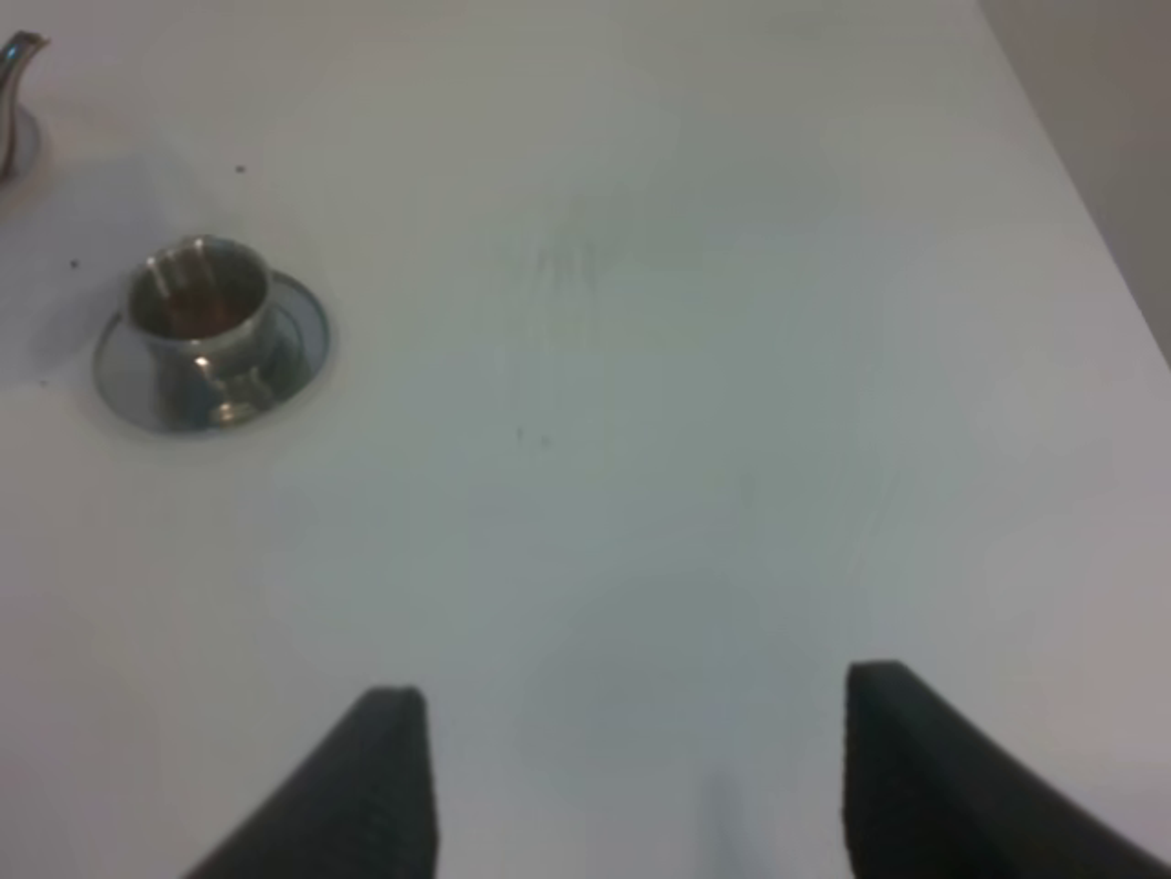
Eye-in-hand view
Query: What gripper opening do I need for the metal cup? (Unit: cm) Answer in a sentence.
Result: The physical width of the metal cup comes out to 4.8 centimetres.
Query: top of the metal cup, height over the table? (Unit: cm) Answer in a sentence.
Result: Measured up from the table, the highest point of the metal cup is at 4.9 centimetres.
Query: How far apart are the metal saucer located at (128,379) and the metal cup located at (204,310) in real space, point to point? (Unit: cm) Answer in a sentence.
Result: The 3D distance between the metal saucer located at (128,379) and the metal cup located at (204,310) comes to 4.1 centimetres.
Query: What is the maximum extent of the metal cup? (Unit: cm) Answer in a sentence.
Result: Lengthwise, the metal cup comes in at around 7.3 centimetres.
